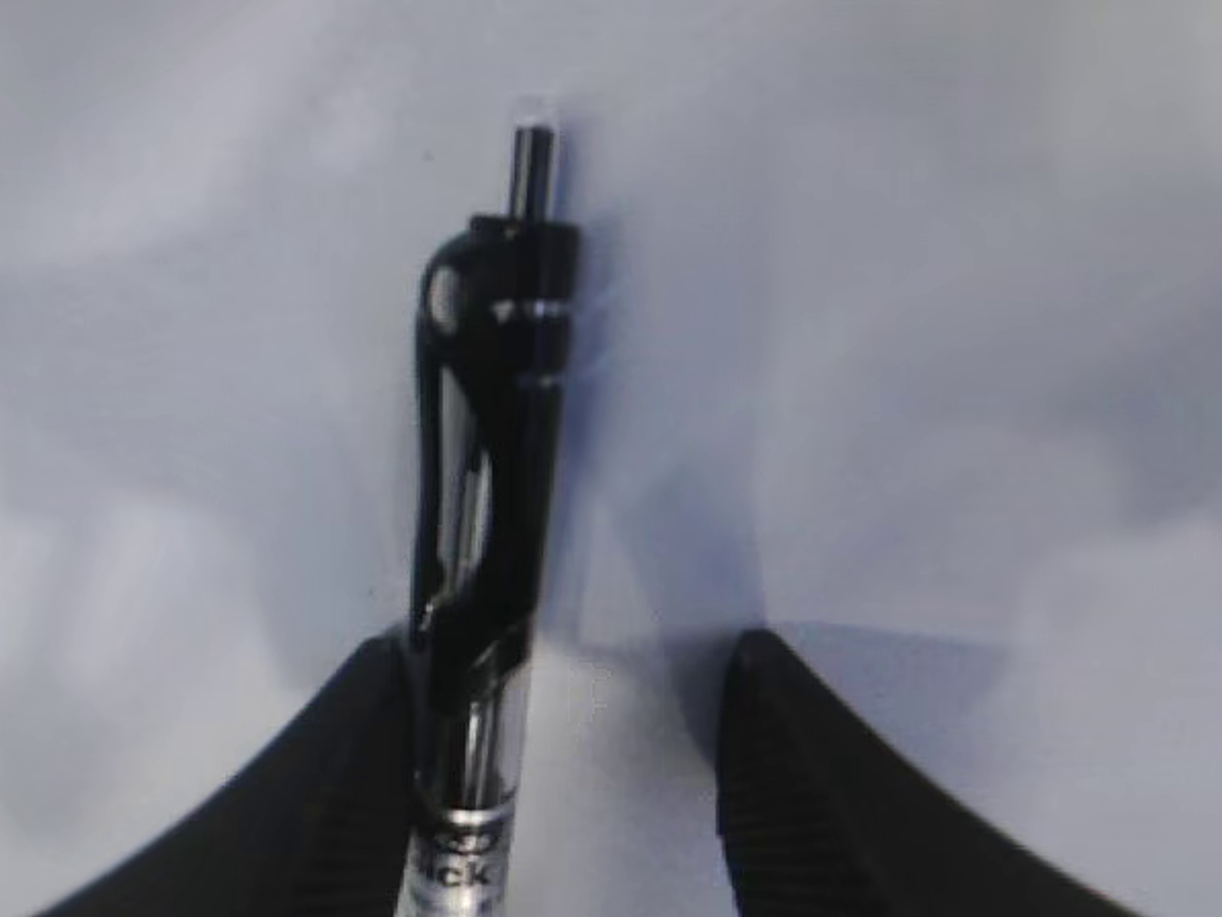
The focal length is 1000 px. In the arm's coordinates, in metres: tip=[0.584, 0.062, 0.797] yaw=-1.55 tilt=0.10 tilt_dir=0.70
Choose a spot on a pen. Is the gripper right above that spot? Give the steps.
Pen: pixel (495, 288)
Spot straight below the gripper: (560, 656)
Offset right in the image ≈ -0.007 m
Offset up in the image ≈ 0.046 m
Image right, in the arm's axes = (cos(yaw), sin(yaw)) = (cos(-1.55), sin(-1.55)) = (0.021, -1.000)
Image up, in the arm's axes = (-sin(yaw), cos(yaw)) = (1.000, 0.021)
Move = offset right · image right + offset up · image up = -0.007 · (0.021, -1.000) + 0.046 · (1.000, 0.021) = (0.046, 0.008) m
Target = tip + move = (0.584, 0.062) + (0.046, 0.008) = (0.630, 0.070) m
Distance to move = √(0.046² + 0.008²) = 0.047 m
Lined up (within 0.02 m)? 0.047 ≥ 0.02, so no
